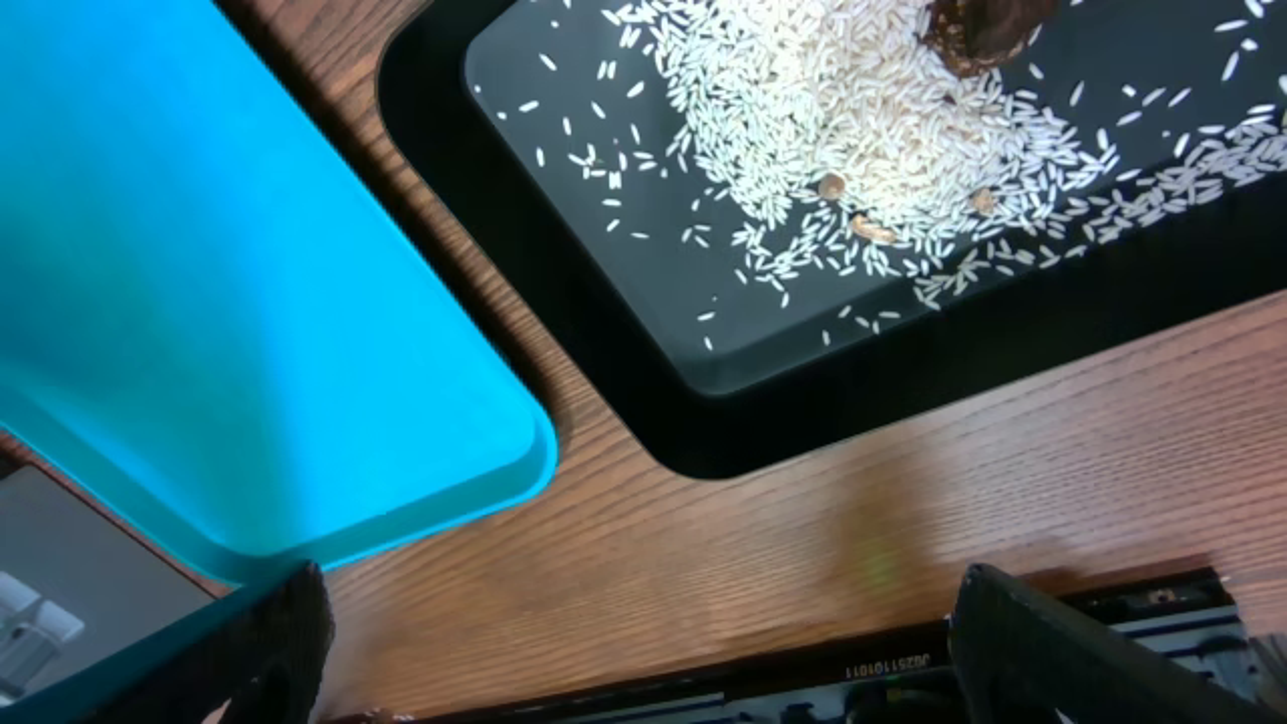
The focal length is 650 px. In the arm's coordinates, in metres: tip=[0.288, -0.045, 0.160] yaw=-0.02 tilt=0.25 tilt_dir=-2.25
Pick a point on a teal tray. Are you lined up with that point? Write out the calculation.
Teal tray: pixel (256, 381)
Spot straight below the gripper: (714, 186)
Gap right in the image ≈ -0.221 m
Gap up in the image ≈ -0.114 m
Image right, in the arm's axes = (cos(yaw), sin(yaw)) = (cos(-0.02), sin(-0.02)) = (1.000, -0.020)
Image up, in the arm's axes = (-sin(yaw), cos(yaw)) = (0.020, 1.000)
Move = gap right * image right + gap up * image up = -0.221 * (1.000, -0.020) + (-0.114) * (0.020, 1.000) = (-0.223, -0.110) m
Target = tip + move = (0.288, -0.045) + (-0.223, -0.110) = (0.065, -0.155) m
Length of the move = sqrt((-0.223)^2 + (-0.110)^2) = 0.249 m
Lined up (within 0.02 m)? 0.249 >= 0.02, so no
